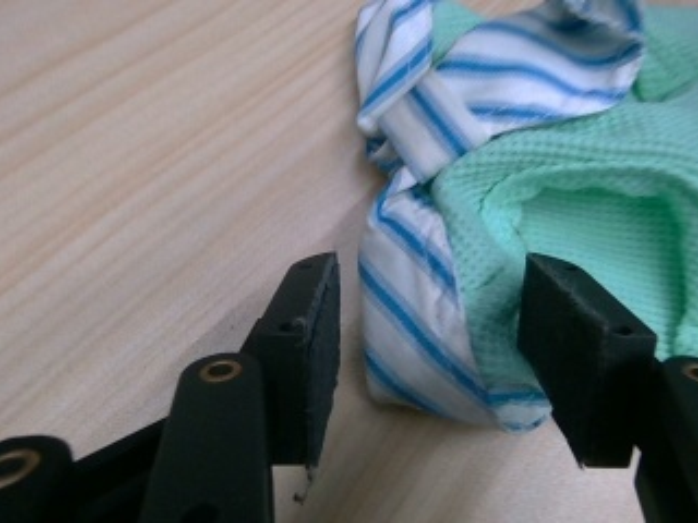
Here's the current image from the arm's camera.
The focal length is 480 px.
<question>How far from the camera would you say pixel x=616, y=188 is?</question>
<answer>~11.9 cm</answer>
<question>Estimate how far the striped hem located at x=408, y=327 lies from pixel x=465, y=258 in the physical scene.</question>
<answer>~2.4 cm</answer>
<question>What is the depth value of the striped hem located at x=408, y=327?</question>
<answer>~11.1 cm</answer>
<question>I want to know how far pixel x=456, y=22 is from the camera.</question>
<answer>~14.3 cm</answer>
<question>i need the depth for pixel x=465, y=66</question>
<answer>~12.4 cm</answer>
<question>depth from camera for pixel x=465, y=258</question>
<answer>~9.6 cm</answer>
